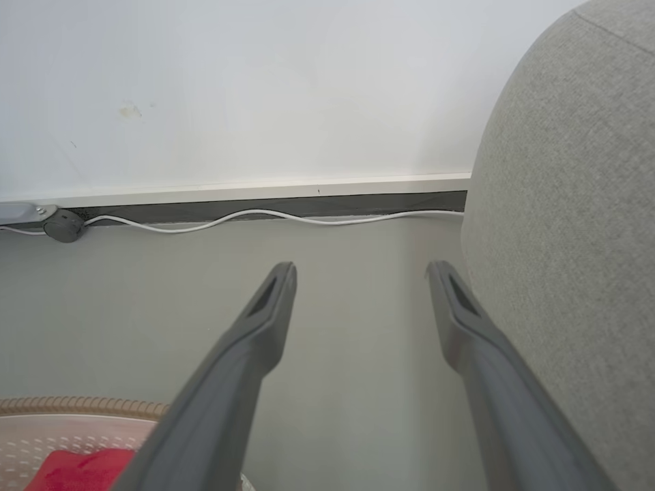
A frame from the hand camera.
What's the distance from my viewpoint to the grey woven seat at [629, 239]? A rough figure will do. 109 mm.
For the log: distance between the spot at pixel [44, 50] and the grey woven seat at [629, 239]? A rough figure will do. 568 mm.
Which lies at the greater depth: the spot at pixel [522, 393] or the spot at pixel [608, 458]? The spot at pixel [608, 458].
Quick one: depth of the spot at pixel [383, 252]? A rough figure will do. 451 mm.
Please identify which of the spot at pixel [110, 436] and the spot at pixel [44, 50] is nearest the camera. The spot at pixel [110, 436].
whether the spot at pixel [637, 269] is farther from the viewer than the spot at pixel [379, 301]
(Y/N) N.
